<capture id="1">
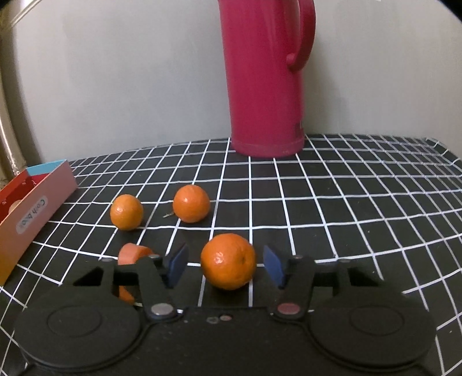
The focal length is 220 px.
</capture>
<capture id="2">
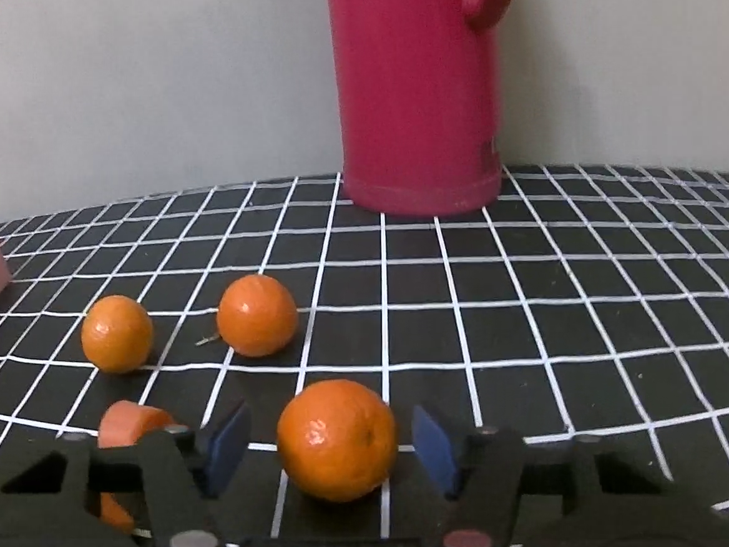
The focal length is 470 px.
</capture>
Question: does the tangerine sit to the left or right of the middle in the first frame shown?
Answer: Left.

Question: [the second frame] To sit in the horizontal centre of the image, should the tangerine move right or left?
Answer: Right.

